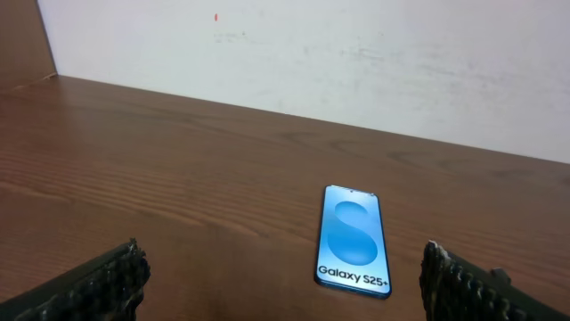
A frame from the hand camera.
Query: Along the viewing direction, how far away is the spot at pixel (179, 16)? In cm, please. Round it.
Result: 54
Query: dist the spot at pixel (322, 92) to the spot at pixel (295, 212)? In cm, please. Round it.
Result: 31
Query: Which is nearer in depth, the spot at pixel (378, 24) or the spot at pixel (295, 212)?
Result: spot at pixel (295, 212)
Query: Could you estimate how far the spot at pixel (83, 300) is from the camera? In cm, please. Round it.
Result: 7
Query: distance from camera to the spot at pixel (322, 92)? In cm, please. Round it.
Result: 59
Query: What's the depth of the spot at pixel (141, 24) in this frame? In cm, please. Round it.
Result: 55
Query: distance from camera to the spot at pixel (242, 108)? In cm, please. Round it.
Result: 61
Query: Estimate how far the spot at pixel (242, 108) lies from the spot at pixel (141, 24) in the physical scene. In cm, please. Round it.
Result: 25
